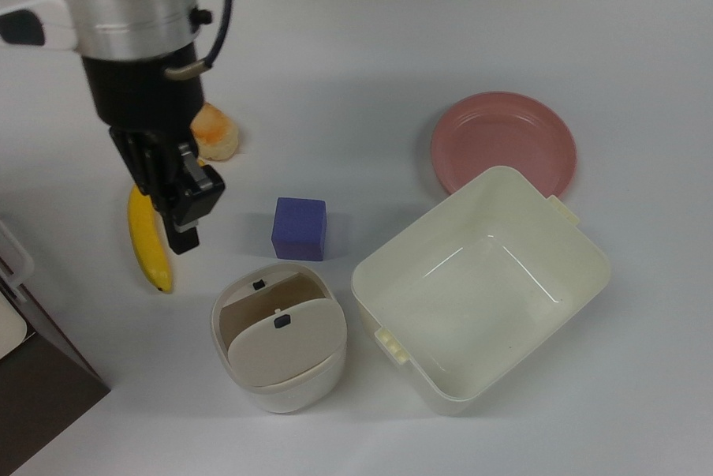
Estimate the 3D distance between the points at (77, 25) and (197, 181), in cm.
12.3
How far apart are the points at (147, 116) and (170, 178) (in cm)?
5.7
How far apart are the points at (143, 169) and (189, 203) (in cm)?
6.1
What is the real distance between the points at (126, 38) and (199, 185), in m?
0.109
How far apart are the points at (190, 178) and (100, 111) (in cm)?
7.2
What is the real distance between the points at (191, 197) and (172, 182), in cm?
3.4
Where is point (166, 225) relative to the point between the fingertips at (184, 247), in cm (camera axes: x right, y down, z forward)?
-0.8, -1.8, -2.2
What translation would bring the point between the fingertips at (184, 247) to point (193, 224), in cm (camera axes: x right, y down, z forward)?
1.4, -1.8, -2.4
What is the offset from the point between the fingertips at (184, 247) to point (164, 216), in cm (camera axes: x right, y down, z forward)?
-0.5, -2.4, -3.5
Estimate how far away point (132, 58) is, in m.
0.444
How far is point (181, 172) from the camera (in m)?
0.507
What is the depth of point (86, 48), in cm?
43.0
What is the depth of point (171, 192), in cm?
52.6
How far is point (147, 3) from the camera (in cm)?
41.6
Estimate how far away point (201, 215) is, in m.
0.537
